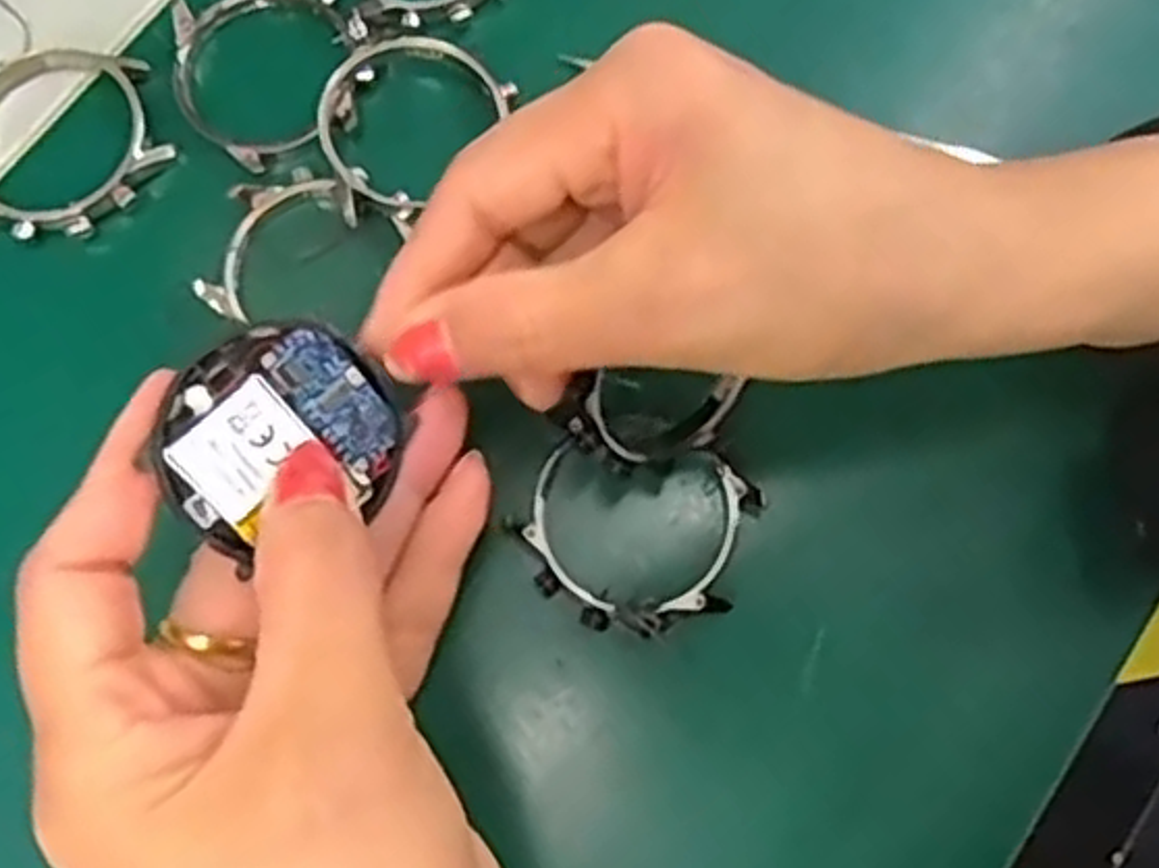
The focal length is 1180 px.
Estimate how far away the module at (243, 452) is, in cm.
21.6
